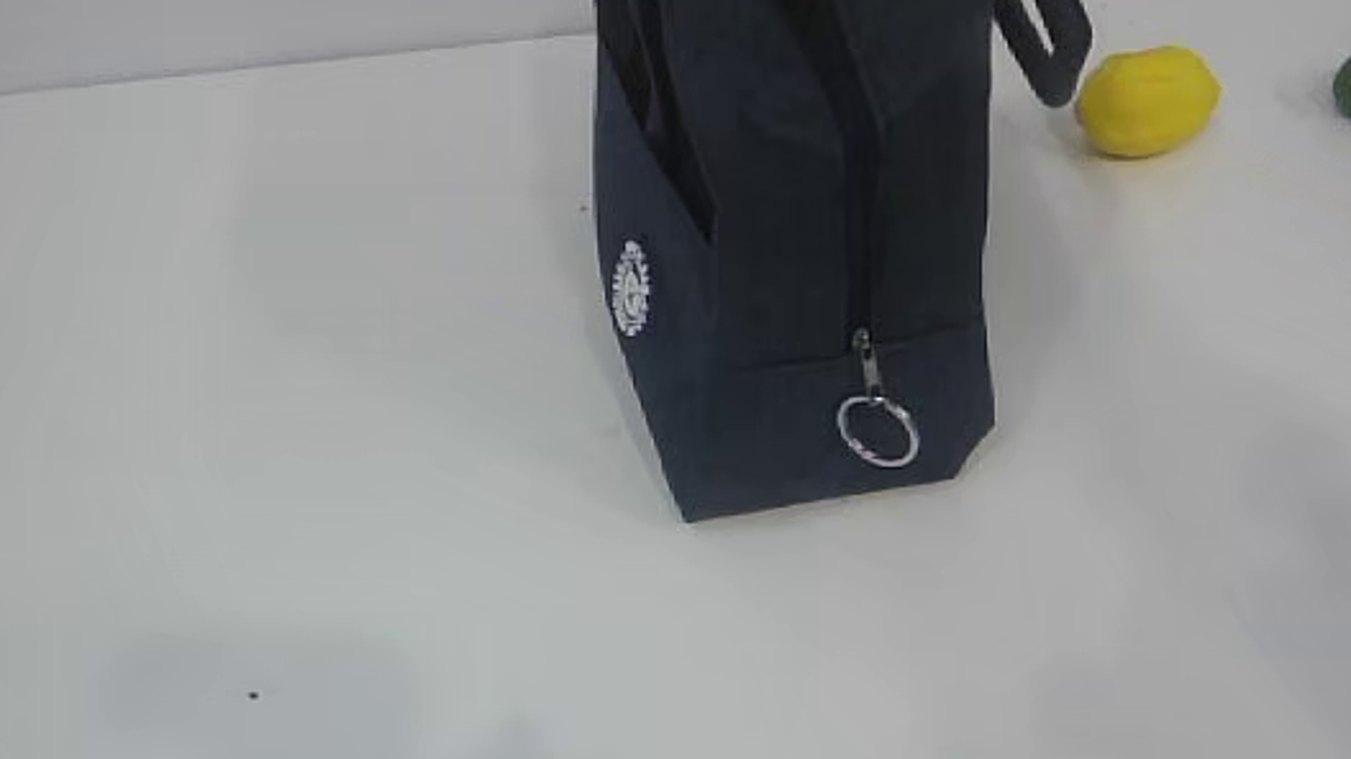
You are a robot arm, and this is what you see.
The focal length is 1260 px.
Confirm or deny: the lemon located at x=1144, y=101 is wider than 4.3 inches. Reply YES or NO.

NO.

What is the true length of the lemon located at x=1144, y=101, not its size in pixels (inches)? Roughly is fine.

Approx. 3 inches.

